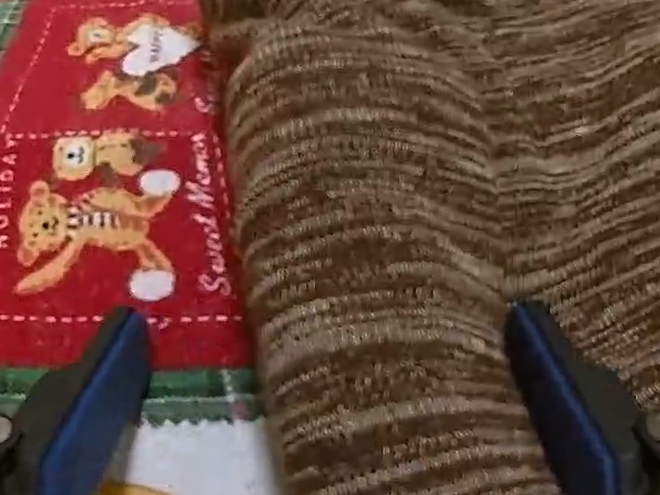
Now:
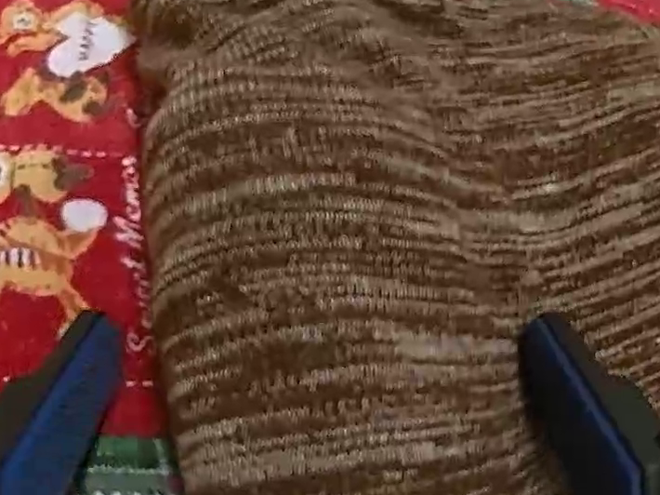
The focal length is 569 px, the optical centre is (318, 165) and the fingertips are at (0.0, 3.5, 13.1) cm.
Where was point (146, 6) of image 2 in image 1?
out of view
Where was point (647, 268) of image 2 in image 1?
out of view
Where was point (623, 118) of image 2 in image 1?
[643, 61]
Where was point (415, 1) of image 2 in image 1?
out of view
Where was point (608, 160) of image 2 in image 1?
[632, 97]
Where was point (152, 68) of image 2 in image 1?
[233, 35]
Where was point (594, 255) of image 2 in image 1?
[628, 176]
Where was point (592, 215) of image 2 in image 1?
[622, 144]
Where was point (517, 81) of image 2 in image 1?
[542, 43]
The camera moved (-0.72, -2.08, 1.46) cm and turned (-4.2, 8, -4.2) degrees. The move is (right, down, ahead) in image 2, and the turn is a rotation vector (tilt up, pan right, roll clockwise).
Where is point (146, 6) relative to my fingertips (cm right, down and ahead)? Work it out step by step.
Match in image 1: out of view, so can't triangulate
Estimated depth ≈ 13.1 cm
Right of the camera ≈ -4.2 cm
Down from the camera ≈ -3.9 cm
Offset = (right, down, depth) − fingertips = (-4.2, -3.9, 13.1) − (0.0, 3.5, 13.1) = (-4.2, -7.4, 0.0) cm
Between the fingers? no
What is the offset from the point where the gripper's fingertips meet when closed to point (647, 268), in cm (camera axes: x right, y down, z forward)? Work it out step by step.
Match in image 1: out of view, so can't triangulate
Estimated depth ≈ 11.8 cm
Right of the camera ≈ 7.9 cm
Down from the camera ≈ 2.5 cm
Offset = (right, down, depth) − fingertips = (7.9, 2.5, 11.8) − (0.0, 3.5, 13.1) = (7.9, -1.0, -1.3) cm
Between the fingers? no
